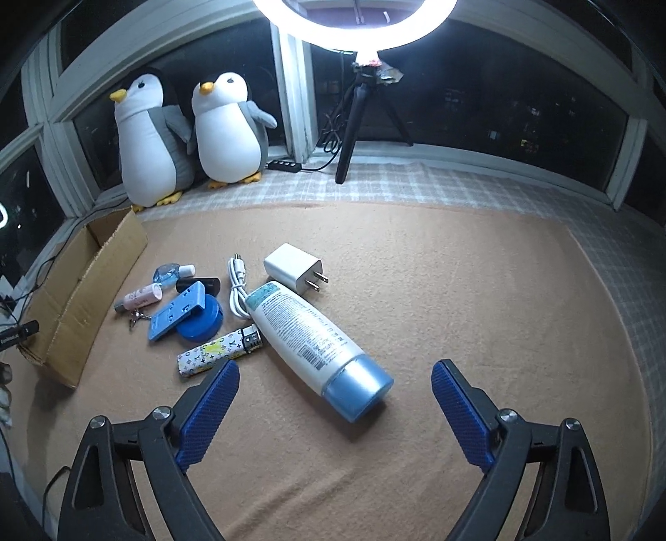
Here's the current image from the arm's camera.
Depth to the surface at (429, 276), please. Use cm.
25 cm
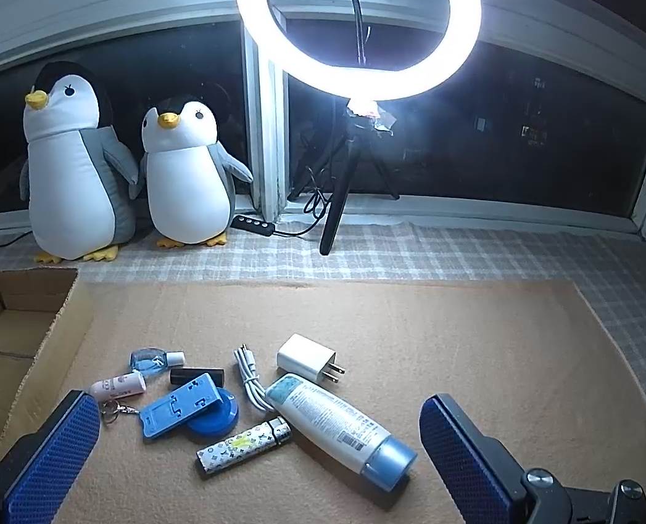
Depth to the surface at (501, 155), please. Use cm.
63 cm
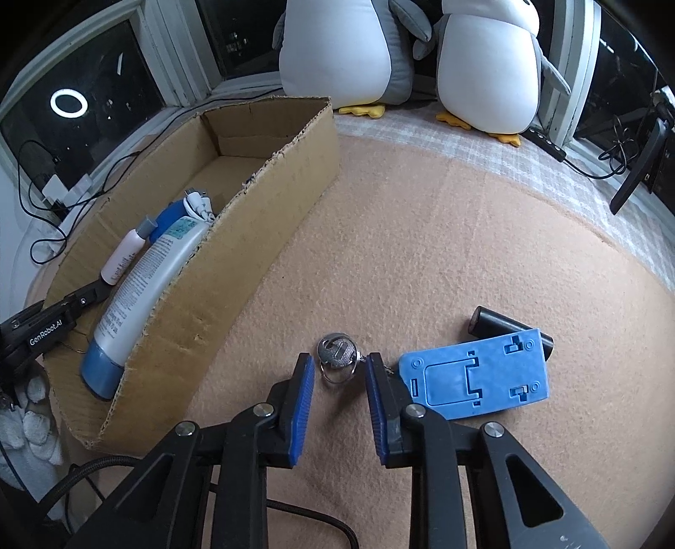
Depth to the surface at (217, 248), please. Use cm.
11 cm
